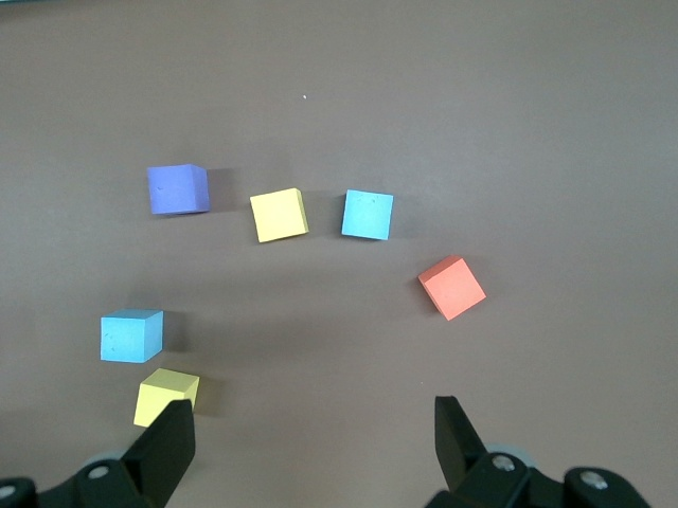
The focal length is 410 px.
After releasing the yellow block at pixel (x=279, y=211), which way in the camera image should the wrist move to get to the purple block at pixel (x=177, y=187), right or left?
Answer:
left
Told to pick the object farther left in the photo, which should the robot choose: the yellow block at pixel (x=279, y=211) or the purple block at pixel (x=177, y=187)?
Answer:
the purple block
